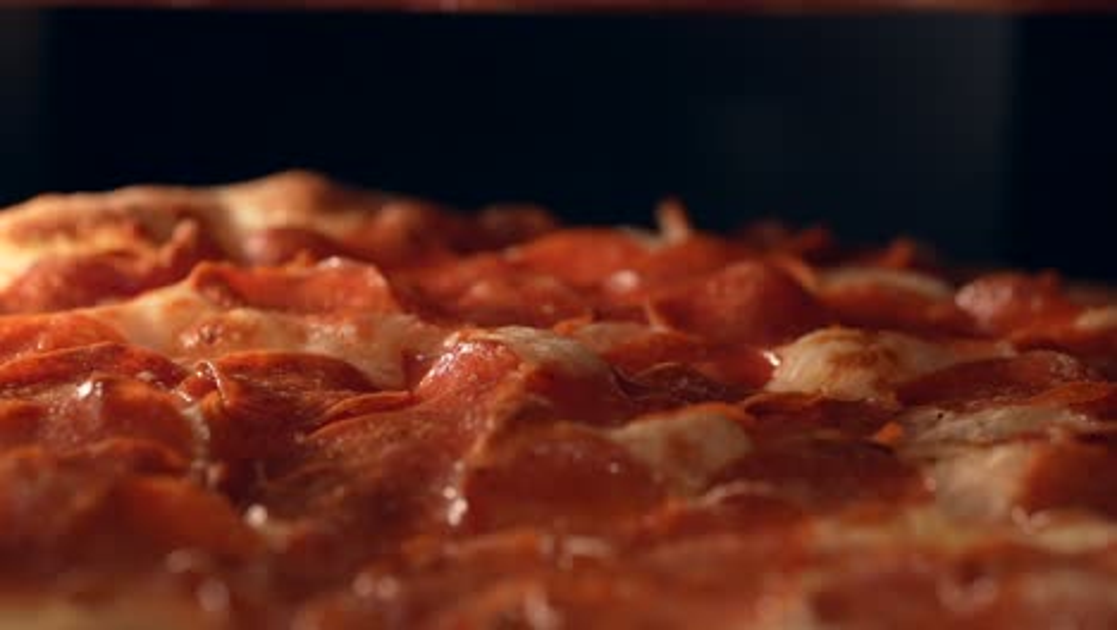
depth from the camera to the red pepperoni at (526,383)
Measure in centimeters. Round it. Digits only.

46

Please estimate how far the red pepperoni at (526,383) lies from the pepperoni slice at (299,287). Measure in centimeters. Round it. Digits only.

10

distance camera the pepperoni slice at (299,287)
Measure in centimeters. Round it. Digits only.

55

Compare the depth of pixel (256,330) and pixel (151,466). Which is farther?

pixel (256,330)

